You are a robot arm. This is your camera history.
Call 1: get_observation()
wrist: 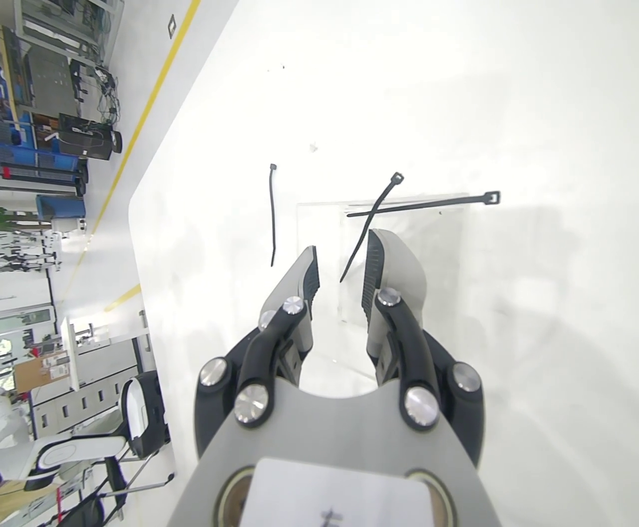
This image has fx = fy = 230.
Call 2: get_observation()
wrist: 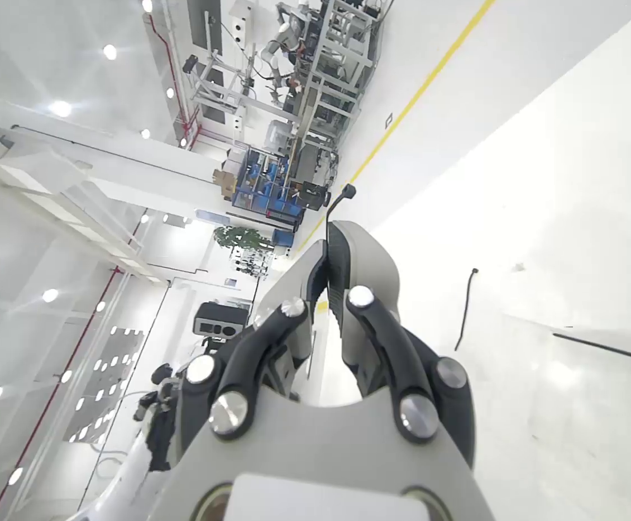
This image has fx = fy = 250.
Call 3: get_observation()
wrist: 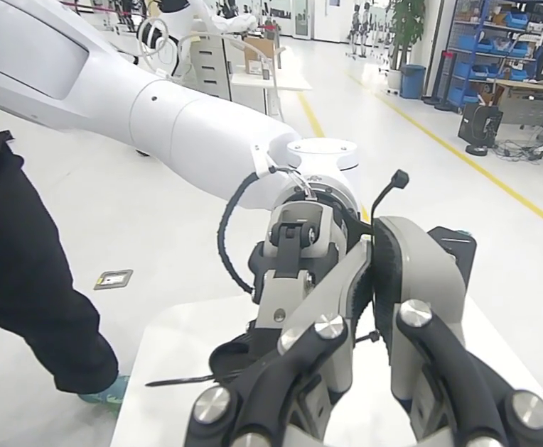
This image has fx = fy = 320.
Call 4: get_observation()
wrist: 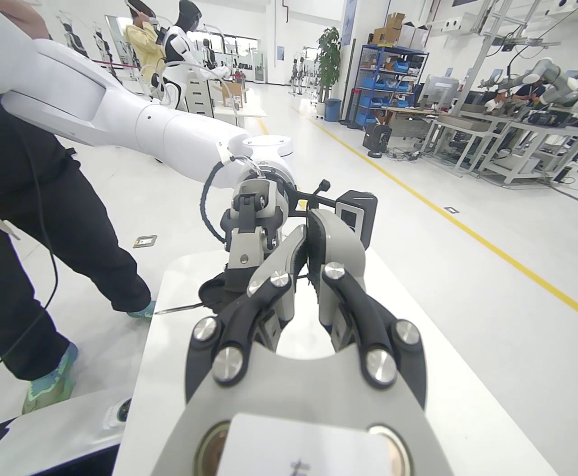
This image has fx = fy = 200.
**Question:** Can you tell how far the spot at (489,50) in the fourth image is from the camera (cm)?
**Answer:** I'd say 311.2 cm.

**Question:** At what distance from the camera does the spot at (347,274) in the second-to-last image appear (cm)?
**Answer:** About 10.2 cm from the camera.

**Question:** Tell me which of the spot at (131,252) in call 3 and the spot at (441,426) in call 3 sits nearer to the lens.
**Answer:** The spot at (441,426) in call 3 is closer.

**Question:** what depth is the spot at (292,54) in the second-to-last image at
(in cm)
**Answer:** About 600.2 cm.

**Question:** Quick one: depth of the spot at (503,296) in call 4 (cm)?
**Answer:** Its depth is about 141.4 cm.

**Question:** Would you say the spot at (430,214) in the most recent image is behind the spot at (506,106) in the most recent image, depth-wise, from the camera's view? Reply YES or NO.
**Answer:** NO

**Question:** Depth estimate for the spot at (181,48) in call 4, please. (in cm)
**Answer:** It's 198.3 cm away.

